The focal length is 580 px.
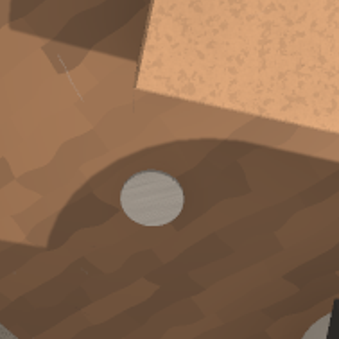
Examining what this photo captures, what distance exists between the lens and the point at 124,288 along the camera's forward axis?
8.11 inches

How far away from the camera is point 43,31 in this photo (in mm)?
163

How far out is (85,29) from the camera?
162mm

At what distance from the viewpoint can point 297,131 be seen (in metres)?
0.176

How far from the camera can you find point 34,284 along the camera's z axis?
206 mm

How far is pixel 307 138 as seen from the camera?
177mm
